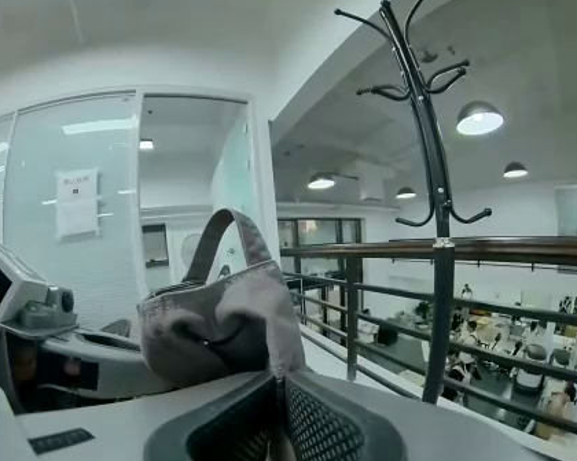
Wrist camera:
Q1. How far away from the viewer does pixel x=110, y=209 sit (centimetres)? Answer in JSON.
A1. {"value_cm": 117.0}

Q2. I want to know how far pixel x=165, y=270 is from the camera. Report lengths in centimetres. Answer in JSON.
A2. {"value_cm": 400.6}

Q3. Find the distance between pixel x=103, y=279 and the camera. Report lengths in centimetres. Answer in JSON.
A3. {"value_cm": 109.4}

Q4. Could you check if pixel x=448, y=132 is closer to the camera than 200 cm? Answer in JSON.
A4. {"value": false}

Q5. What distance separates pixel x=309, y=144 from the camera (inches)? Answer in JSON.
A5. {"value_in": 173.9}

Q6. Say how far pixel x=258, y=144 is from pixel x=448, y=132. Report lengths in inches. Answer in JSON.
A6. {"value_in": 155.4}

